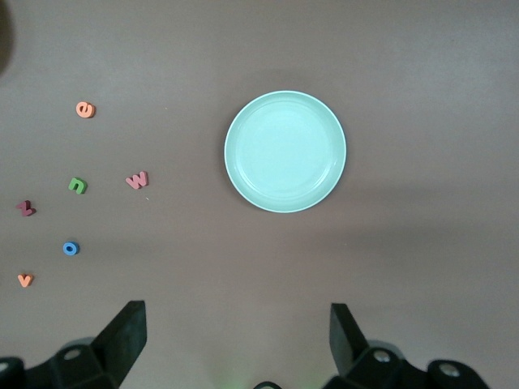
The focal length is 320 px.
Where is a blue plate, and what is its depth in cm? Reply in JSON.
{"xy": [285, 142], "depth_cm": 52.7}
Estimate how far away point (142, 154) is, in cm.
53.4
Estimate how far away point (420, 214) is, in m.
0.557
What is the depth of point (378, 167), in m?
0.539
